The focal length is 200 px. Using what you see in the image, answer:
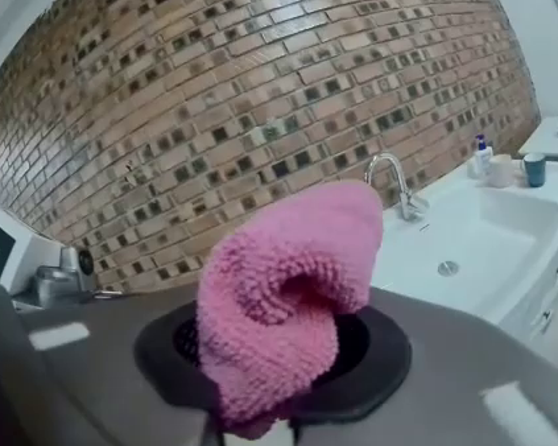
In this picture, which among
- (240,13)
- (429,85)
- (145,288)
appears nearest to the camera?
(240,13)

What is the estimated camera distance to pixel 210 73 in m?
0.490

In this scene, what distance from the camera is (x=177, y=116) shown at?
0.532 m

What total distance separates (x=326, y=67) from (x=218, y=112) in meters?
0.380

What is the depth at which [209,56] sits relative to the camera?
46.9cm

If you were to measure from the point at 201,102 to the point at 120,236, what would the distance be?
590mm

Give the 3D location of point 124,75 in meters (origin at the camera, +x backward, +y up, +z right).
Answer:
(-0.466, 0.483, -0.553)

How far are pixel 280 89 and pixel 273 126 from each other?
12.1cm

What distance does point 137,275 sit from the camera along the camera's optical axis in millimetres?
719

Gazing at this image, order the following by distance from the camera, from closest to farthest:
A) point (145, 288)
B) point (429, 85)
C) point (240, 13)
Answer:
point (240, 13) → point (429, 85) → point (145, 288)

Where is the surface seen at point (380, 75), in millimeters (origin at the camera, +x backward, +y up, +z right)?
(-511, 481, 354)

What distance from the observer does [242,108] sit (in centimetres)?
53.6

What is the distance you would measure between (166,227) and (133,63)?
598 millimetres

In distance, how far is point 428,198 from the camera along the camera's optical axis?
62.7 cm

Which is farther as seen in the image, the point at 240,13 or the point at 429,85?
the point at 429,85

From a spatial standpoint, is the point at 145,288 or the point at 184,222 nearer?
the point at 184,222

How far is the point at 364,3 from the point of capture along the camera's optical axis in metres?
0.410

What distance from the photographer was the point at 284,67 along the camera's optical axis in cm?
49.6

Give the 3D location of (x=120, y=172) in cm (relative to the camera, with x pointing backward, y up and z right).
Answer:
(-58.1, 15.4, -56.4)

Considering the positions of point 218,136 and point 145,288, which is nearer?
point 218,136

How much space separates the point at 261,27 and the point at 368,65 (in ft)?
1.262

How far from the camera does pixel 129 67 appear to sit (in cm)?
45.8

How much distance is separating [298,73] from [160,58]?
47.7 centimetres
